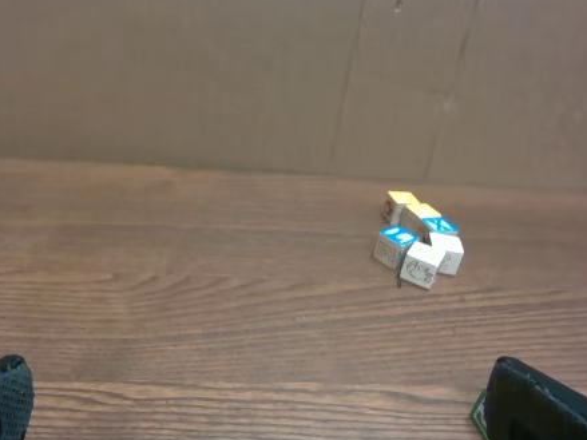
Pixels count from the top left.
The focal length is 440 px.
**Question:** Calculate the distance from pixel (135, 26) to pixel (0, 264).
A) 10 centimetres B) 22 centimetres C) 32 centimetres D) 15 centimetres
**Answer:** C)

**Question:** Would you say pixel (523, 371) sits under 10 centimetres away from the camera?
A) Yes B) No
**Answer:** A)

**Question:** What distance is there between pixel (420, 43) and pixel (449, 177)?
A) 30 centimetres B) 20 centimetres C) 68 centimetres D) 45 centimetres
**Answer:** B)

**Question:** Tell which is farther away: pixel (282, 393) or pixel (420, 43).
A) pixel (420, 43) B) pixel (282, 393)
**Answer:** A)

